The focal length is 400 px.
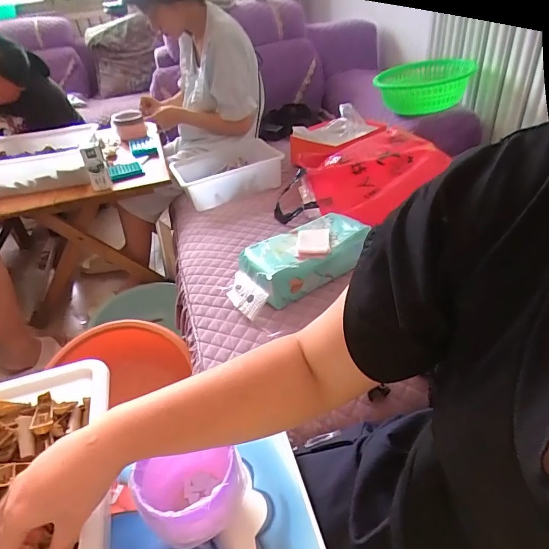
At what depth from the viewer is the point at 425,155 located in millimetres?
1170

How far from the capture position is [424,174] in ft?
3.718

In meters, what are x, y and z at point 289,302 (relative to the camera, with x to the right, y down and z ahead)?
(0.032, 0.058, 0.839)

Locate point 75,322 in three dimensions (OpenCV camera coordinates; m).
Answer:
(-0.794, 0.191, 1.612)

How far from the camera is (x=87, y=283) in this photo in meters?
1.685

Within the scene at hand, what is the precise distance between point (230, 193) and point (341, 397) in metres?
0.983

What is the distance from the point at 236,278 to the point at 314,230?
21.4 cm

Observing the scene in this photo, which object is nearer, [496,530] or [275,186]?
[496,530]

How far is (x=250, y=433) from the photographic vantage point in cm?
39.5

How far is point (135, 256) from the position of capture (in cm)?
180.0

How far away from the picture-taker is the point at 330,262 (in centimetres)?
85.3

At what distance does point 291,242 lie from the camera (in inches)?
35.13

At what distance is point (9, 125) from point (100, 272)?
689 mm

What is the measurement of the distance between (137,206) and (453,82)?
1.188 metres

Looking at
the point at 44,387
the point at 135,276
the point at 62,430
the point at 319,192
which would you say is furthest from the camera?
the point at 135,276

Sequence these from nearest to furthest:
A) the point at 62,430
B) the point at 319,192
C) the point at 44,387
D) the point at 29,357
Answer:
the point at 62,430 → the point at 44,387 → the point at 319,192 → the point at 29,357

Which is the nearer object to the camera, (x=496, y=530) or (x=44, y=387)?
(x=496, y=530)

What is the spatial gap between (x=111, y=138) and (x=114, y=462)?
1534 mm

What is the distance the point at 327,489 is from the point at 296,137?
46.97 inches

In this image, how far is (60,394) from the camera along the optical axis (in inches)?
20.06

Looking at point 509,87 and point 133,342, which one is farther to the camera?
point 509,87

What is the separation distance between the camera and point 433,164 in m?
1.144

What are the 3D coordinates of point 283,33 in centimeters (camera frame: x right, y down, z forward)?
(5.7, -147.8, 247.0)
